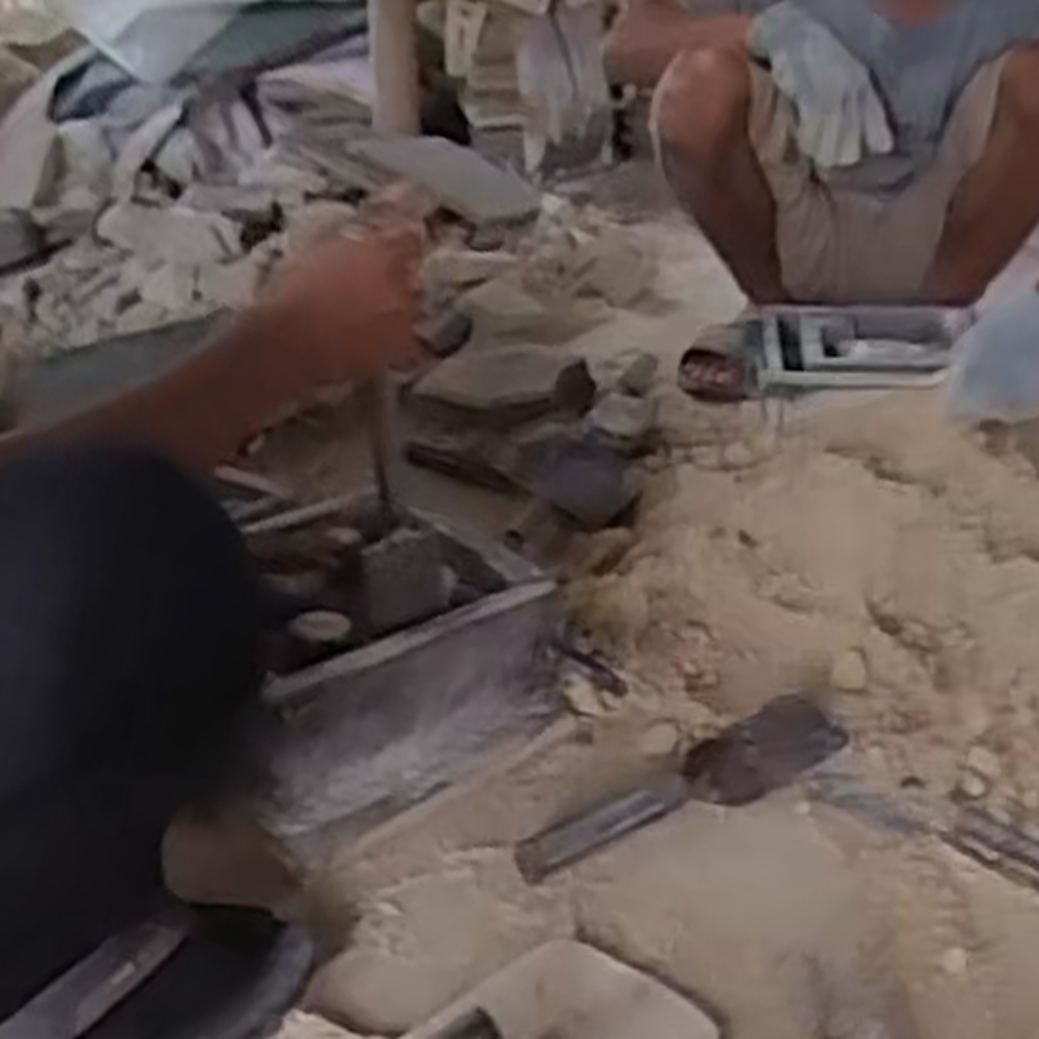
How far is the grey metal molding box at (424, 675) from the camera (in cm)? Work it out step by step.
Endpoints: (328, 498), (328, 856)
Physical span: about 25.0 cm
Apparent span = 856 - 498 = 358 px
Focal length: about 1430 px
Depth = focal length * physical span / apparent span = 1430 * 25.0 / 358 = 99.9 cm
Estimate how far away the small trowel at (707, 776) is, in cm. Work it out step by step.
Endpoints: (528, 881), (829, 711)
Physical span: about 24.2 cm
Apparent span = sqrt((829 - 528)^2 + (881 - 711)^2) = 346 px
Depth = focal length * physical span / apparent span = 1430 * 24.2 / 346 = 100.0 cm
